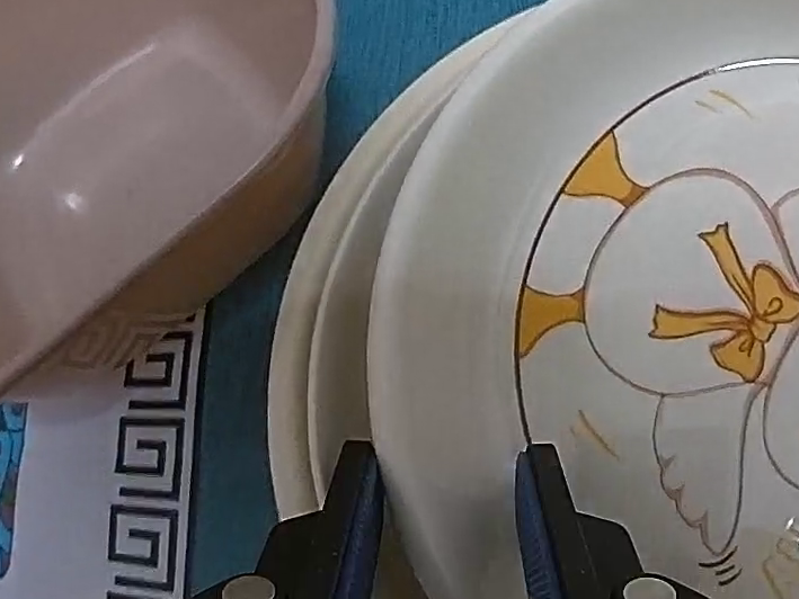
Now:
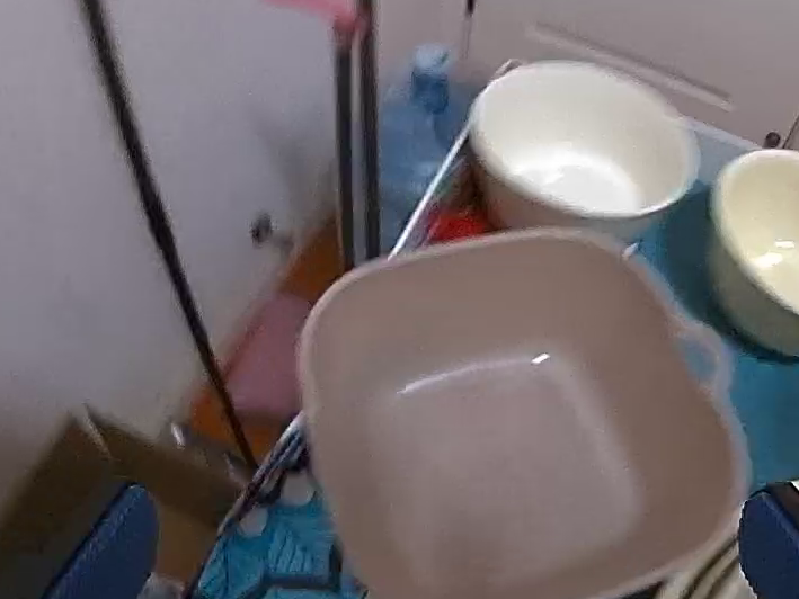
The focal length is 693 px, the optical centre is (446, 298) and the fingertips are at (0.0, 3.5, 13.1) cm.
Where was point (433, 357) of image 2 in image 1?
[38, 107]
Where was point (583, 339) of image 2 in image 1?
out of view
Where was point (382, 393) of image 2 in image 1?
[2, 177]
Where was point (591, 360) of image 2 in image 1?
[203, 9]
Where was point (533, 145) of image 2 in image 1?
out of view
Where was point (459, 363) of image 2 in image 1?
[66, 99]
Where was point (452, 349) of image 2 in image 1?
[53, 86]
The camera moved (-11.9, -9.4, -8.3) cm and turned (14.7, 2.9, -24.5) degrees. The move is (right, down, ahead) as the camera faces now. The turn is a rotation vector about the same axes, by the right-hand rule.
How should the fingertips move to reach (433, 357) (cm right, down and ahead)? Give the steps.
Same point in image 1: (38, 107)
Lens distortion: too large to triangulate
Depth ≈ 30.0 cm
Right of the camera = (x - centre x) × depth / focal length = (433 - 446) × 30.0 / 693 = -0.6 cm
Down from the camera = (y - centre y) × depth / focal length = (357 - 298) × 30.0 / 693 = 2.6 cm
Offset = (right, down, depth) - fingertips = (-0.6, 2.6, 30.0) - (0.0, 3.5, 13.1) = (-0.6, -0.9, 16.9) cm
Would closing now pinch that exact spot? no
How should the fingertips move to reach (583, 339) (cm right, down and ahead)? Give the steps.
Same point in image 1: out of view, so can't triangulate
Depth ≈ 30.2 cm
Right of the camera = (x - centre x) × depth / focal length = (583 - 446) × 30.2 / 693 = 6.0 cm
Down from the camera = (y - centre y) × depth / focal length = (339 - 298) × 30.2 / 693 = 1.8 cm
Offset = (right, down, depth) - fingertips = (6.0, 1.8, 30.2) - (0.0, 3.5, 13.1) = (6.0, -1.7, 17.1) cm
Would closing now pinch that exact spot? no
